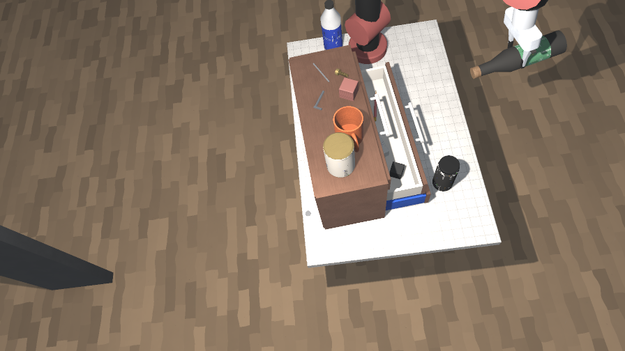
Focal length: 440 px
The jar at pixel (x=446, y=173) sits 4 feet from the camera.
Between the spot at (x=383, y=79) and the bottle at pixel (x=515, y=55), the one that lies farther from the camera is the spot at (x=383, y=79).
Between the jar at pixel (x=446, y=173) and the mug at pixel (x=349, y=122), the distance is 1 foot.
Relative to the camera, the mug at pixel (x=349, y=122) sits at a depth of 4 feet.
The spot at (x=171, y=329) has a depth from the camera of 6 feet.
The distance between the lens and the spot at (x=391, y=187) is 4 feet.
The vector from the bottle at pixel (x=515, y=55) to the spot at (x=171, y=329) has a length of 6 feet.
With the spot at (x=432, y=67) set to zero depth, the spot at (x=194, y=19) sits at 4 feet.
